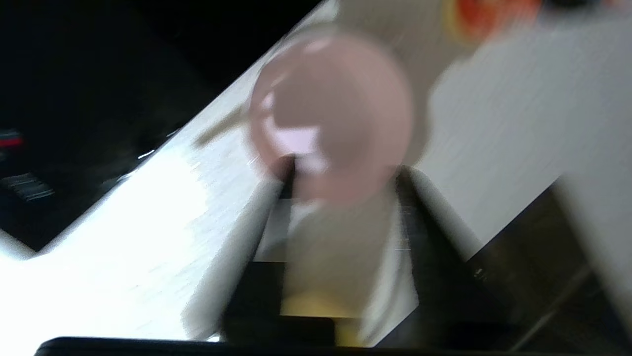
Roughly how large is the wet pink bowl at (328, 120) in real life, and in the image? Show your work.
Physical size: about 14.1 cm
Edges: (317, 199), (341, 33)
Apparent size = sqrt((341 - 317)^2 + (199 - 33)^2) = 168 px
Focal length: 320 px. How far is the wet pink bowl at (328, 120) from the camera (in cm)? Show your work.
Depth = focal length * physical size / apparent size = 320 * 14.1 / 168 = 26.9 cm
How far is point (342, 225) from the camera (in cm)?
30.1
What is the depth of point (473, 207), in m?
0.326
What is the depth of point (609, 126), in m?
0.339
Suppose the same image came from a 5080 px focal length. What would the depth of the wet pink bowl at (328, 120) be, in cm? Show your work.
Depth = focal length * physical size / apparent size = 5080 * 14.1 / 168 = 426.4 cm
